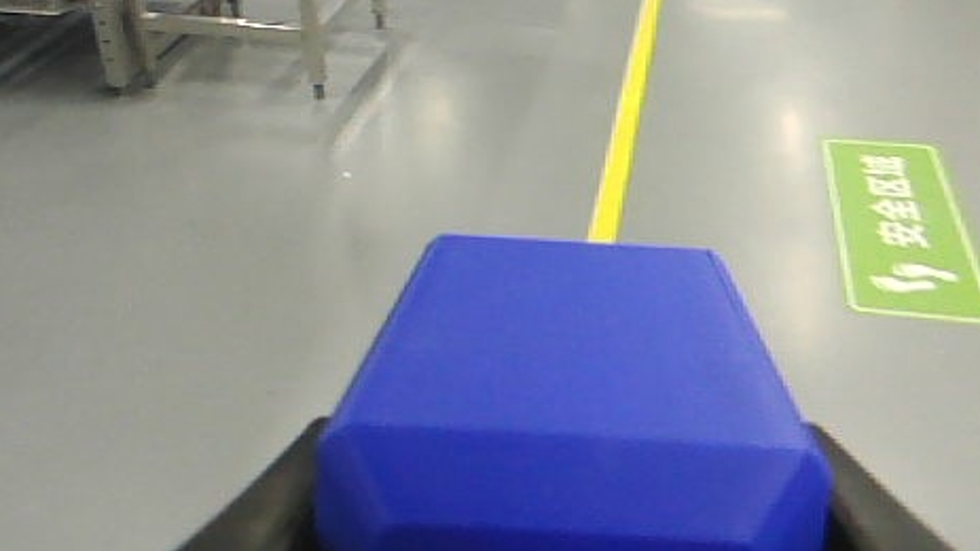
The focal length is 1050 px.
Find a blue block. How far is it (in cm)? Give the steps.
Position in the image: (568, 454)
Endpoints: (318, 491), (826, 504)
Span in pixels = √((826 - 318)² + (504 - 491)²) = 508 px
Real span ≈ 4.5 cm
Depth = focal length · real span / span in pixels = 1050 · 4.5 / 508 = 9.3 cm
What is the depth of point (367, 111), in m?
2.665
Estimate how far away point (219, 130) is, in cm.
255.3
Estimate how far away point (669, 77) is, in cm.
289.5
